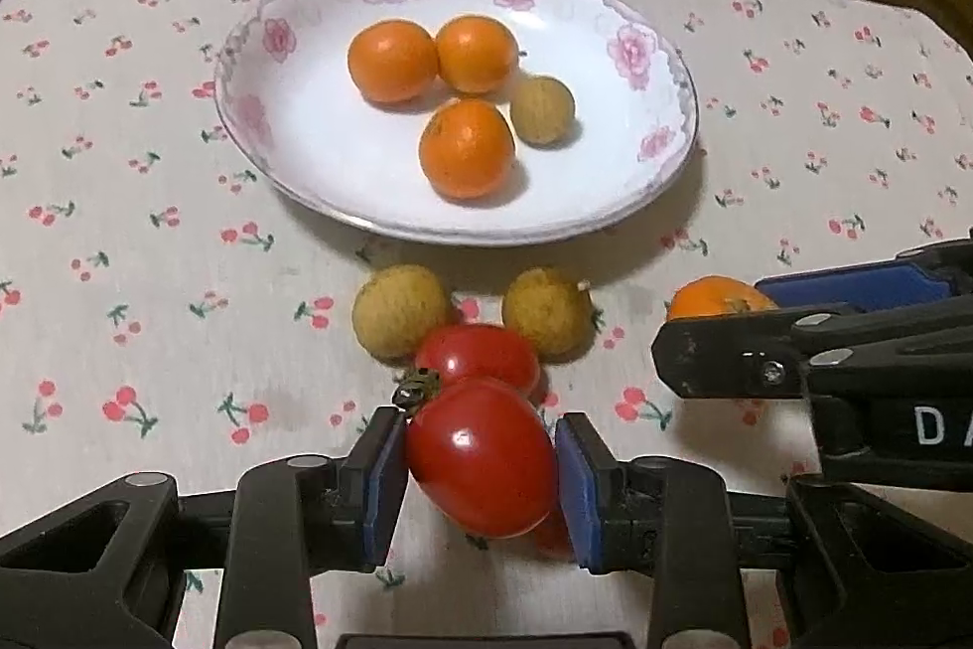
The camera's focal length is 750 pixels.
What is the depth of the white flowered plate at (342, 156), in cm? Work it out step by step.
True size ≈ 18.2 cm
Edge pixels: (215, 85), (696, 108)
Apparent size = √((696 - 215)² + (108 - 85)²) = 482 px
Distance from the camera = focal length · true size / apparent size = 750 · 18.2 / 482 = 28.3 cm
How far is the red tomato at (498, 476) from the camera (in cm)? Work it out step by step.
True size ≈ 3.4 cm
Edge pixels: (436, 396), (536, 525)
Apparent size = √((536 - 436)² + (525 - 396)²) = 163 px
Distance from the camera = focal length · true size / apparent size = 750 · 3.4 / 163 = 15.6 cm
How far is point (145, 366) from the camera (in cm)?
21.6
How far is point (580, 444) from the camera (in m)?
0.131
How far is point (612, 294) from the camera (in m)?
0.256
